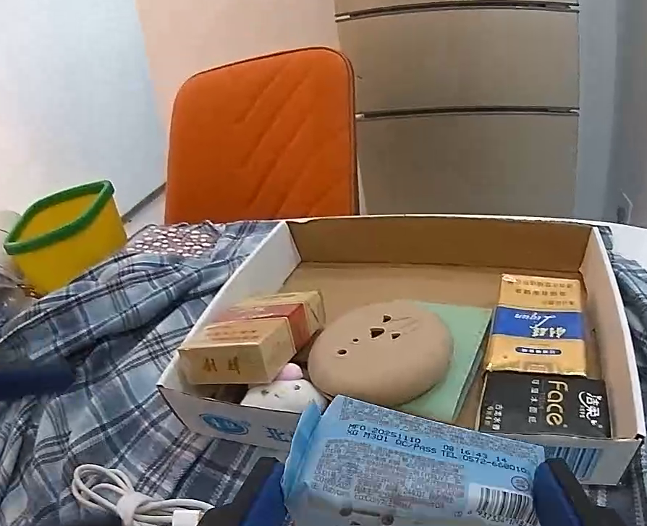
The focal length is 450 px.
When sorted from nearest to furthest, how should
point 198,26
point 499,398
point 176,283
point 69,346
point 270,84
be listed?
point 499,398 < point 69,346 < point 176,283 < point 270,84 < point 198,26

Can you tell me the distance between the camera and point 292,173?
0.55 meters

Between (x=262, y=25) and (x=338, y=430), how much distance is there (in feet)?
5.26

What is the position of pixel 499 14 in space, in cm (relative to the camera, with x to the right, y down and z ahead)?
(33.2, -54.7, 78.4)

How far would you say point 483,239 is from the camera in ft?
1.01

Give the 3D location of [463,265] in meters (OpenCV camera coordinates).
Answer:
(0.105, 0.001, 0.324)

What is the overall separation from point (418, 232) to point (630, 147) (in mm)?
1169

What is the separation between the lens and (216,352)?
0.743 ft

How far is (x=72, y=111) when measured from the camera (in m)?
2.48

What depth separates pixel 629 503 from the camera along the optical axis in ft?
0.46

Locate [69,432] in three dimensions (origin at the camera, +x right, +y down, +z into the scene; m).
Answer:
(-0.184, 0.105, 0.259)

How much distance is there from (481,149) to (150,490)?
0.95m

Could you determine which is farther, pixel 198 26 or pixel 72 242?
pixel 198 26

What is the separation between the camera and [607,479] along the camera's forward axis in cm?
15.1

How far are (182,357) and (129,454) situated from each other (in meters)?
0.08

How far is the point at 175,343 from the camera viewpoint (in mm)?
329

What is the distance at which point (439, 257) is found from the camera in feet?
1.08

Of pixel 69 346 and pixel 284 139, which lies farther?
pixel 284 139

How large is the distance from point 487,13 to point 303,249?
756 mm

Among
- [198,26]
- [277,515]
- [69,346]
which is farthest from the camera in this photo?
[198,26]

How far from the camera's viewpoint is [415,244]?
1.091 feet

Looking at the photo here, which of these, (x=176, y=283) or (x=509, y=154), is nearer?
(x=176, y=283)

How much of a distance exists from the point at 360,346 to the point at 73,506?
0.644 feet
